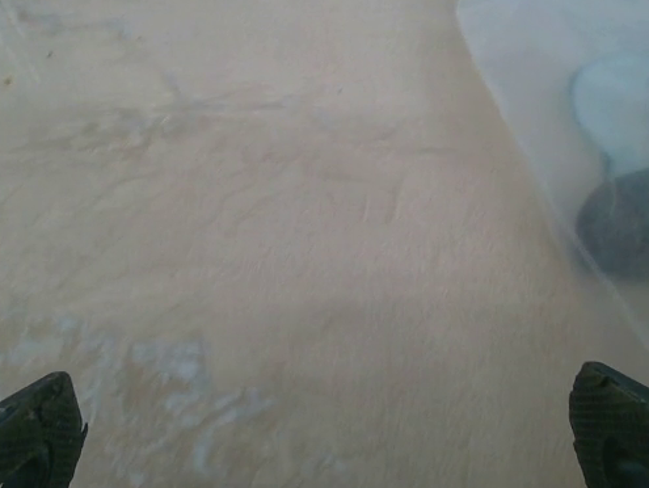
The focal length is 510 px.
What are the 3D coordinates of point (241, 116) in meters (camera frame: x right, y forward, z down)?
(-0.031, 0.192, -0.049)

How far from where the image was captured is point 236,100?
7.74 inches

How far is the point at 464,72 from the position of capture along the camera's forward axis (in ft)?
0.67

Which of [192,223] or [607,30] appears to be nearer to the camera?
[192,223]

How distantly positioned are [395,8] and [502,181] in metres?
0.10

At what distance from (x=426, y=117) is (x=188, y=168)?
9.0 centimetres

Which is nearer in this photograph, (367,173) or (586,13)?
(367,173)

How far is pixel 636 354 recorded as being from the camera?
143mm

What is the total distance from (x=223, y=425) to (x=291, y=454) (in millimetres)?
19

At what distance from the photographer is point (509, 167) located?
0.584 ft

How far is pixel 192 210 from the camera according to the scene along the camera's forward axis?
16.9cm

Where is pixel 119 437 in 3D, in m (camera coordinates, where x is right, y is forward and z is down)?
(-0.053, 0.132, 0.050)

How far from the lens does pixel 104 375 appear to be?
141mm

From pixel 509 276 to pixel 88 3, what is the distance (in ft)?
0.73

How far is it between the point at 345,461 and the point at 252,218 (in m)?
0.08

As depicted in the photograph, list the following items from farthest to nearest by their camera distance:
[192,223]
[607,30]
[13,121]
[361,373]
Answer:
[607,30], [13,121], [192,223], [361,373]

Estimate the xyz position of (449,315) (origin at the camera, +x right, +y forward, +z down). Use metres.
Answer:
(0.036, 0.150, 0.021)

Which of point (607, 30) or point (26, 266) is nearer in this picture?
point (26, 266)

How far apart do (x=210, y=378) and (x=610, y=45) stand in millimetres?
207

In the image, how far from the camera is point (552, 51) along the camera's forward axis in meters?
0.21

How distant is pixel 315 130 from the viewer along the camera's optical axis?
188 millimetres

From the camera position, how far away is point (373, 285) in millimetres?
155

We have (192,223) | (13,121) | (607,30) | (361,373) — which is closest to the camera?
(361,373)
